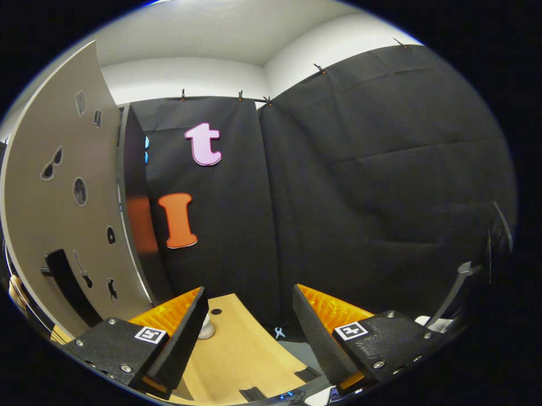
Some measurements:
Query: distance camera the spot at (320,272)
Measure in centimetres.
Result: 42.5 centimetres
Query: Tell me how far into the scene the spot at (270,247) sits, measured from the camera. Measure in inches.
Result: 20.9 inches
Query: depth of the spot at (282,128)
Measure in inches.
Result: 19.1 inches
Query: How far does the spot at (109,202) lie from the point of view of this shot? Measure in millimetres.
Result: 127 millimetres
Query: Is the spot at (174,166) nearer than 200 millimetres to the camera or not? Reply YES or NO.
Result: NO
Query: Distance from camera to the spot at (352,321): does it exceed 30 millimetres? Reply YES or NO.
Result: YES
